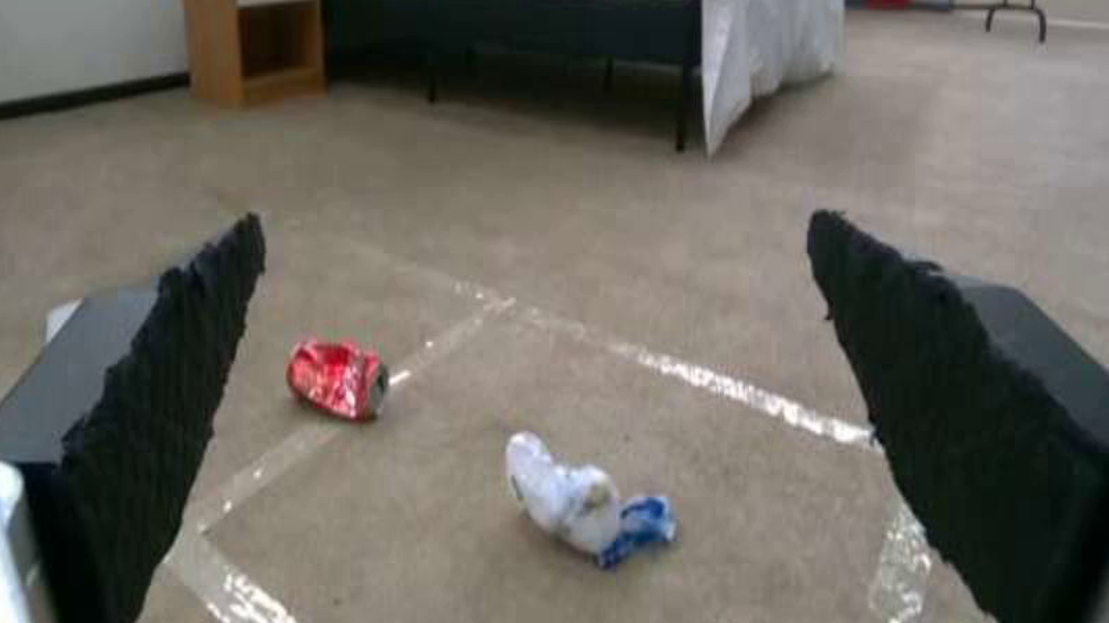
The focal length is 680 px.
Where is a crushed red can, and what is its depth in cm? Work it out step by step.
Position in the image: (335, 377)
Edges: (289, 360), (384, 395)
Size in pixels = sqrt((384 - 289)^2 + (395 - 360)^2) = 101 px
Actual size ≈ 13.9 cm
Depth = focal length * actual size / size in pixels = 680 * 13.9 / 101 = 93.6 cm
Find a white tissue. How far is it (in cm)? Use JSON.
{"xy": [582, 503], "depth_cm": 68.0}
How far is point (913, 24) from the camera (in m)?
4.460
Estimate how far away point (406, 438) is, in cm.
85.6
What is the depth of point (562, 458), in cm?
81.9
